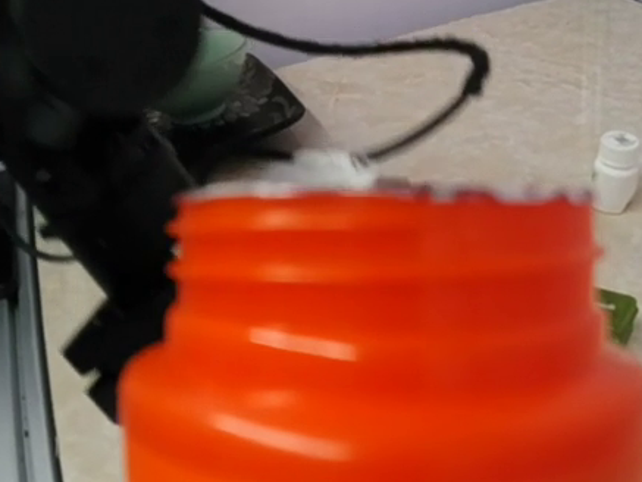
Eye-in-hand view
How far does the camera sit from point x=103, y=237? No need to be exact. Reply in plain English.
Depth: 274 millimetres.
Estimate how far from the lens point x=514, y=44 is. No need to be exact. Reply in plain English.
Maybe 757 millimetres.
I want to know how far point x=301, y=152 is from the camera. No need to be exact. Reply in plain English.
Maybe 619 millimetres.
Can you measure point x=282, y=2 to point x=24, y=121? No need to be exact. Reply in plain English.
That's roughly 621 millimetres.
Give me the depth of point x=282, y=2. No need to be exact. Reply in plain English.
Close to 805 millimetres.
Point x=514, y=44 to point x=357, y=113, how far? No need to be exact. Reply in plain English.
Roughly 214 millimetres.
distance camera point x=357, y=113
No need to be exact. Reply in plain English.
That's 668 millimetres.
How far off is point x=24, y=121 from whoever took this picture? No need to be exact. Reply in plain English.
229 millimetres, roughly.
